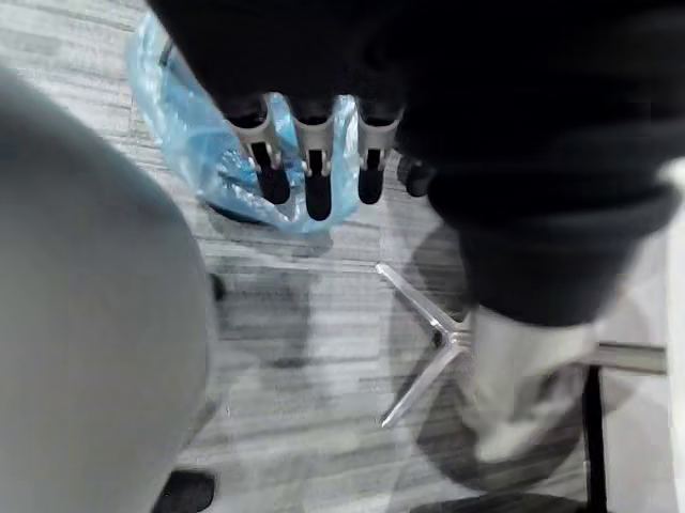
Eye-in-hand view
Query: Camera distance of pixel <231, 115> in inches?
Result: 4.0 inches.
Query: What's nearer the camera in this picture, the blue plastic bag at pixel <188, 123> or pixel <562, 280>?
Result: Pixel <562, 280>.
Query: Would you say pixel <45, 250> is behind pixel <50, 59>, depth-wise, from the camera's view? Reply YES or NO.
Result: NO.
